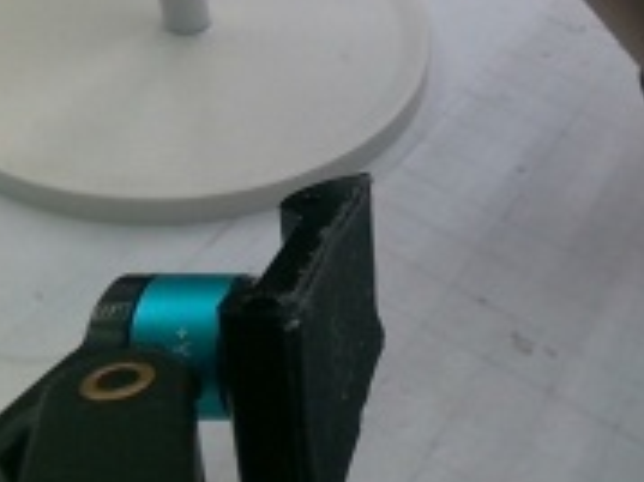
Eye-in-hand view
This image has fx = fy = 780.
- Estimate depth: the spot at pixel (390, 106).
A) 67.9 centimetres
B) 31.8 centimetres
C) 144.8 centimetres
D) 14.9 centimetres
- B
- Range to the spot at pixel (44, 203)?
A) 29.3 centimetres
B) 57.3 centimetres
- A
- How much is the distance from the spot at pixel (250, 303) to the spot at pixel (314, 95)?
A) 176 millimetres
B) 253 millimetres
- B
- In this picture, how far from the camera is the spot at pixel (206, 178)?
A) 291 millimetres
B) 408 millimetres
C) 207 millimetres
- A
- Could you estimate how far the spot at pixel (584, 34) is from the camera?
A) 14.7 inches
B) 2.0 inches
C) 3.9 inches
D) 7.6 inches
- A
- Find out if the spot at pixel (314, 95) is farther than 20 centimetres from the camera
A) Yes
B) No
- A
